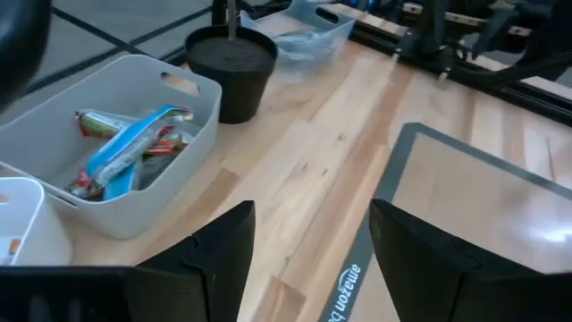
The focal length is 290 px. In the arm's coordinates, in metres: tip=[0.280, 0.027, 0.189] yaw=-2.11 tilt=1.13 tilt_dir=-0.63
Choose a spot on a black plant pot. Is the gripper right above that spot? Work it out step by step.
Black plant pot: at (241, 77)
Where the gripper would land: below the picture
Gap right in the picture ~ -0.049 m
Gap up in the picture ~ 0.260 m
Picture right, in the arm's axes = (cos(yaw), sin(yaw)) = (cos(-2.11), sin(-2.11)) = (-0.513, -0.858)
Picture up, in the arm's axes = (-sin(yaw), cos(yaw)) = (0.858, -0.513)
Move = gap right * picture right + gap up * picture up = -0.049 * (-0.513, -0.858) + 0.260 * (0.858, -0.513) = (0.248, -0.091) m
Target = tip + move = (0.280, 0.027) + (0.248, -0.091) = (0.528, -0.064) m
Length of the move = sqrt(0.248**2 + (-0.091)**2) = 0.264 m
Lined up (within 0.02 m)? 0.264 >= 0.02, so no
